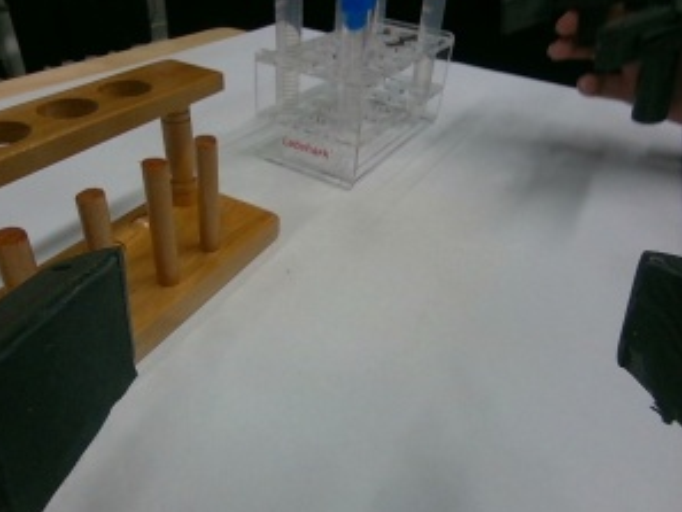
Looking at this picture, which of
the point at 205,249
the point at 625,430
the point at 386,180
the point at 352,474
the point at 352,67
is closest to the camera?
the point at 352,474

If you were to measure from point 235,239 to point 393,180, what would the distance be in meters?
0.139

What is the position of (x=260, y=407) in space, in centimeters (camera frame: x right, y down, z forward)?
(-3.1, 5.8, 19.0)

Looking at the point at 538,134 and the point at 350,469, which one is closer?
the point at 350,469

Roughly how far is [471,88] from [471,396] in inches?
15.92

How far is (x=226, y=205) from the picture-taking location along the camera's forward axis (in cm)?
27.3

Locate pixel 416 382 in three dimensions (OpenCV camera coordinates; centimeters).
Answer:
(3.1, 5.2, 20.7)

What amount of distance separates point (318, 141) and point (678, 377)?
289mm

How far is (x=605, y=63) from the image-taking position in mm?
275

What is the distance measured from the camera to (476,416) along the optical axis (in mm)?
196

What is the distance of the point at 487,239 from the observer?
297 mm

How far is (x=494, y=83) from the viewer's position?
21.22 inches

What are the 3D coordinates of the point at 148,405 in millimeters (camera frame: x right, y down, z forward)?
(-73, 56, 186)

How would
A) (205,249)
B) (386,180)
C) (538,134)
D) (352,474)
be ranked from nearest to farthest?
(352,474)
(205,249)
(386,180)
(538,134)

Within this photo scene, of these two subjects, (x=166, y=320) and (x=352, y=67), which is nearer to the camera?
(x=166, y=320)

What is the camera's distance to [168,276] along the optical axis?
213mm

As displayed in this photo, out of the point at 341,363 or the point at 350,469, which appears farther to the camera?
the point at 341,363

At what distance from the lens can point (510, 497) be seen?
0.172 metres

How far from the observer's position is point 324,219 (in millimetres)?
298

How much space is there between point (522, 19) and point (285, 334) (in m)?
0.291

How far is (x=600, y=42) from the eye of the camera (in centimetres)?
27.0

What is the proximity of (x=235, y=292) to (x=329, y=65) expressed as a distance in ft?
0.545

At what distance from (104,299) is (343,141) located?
0.276m
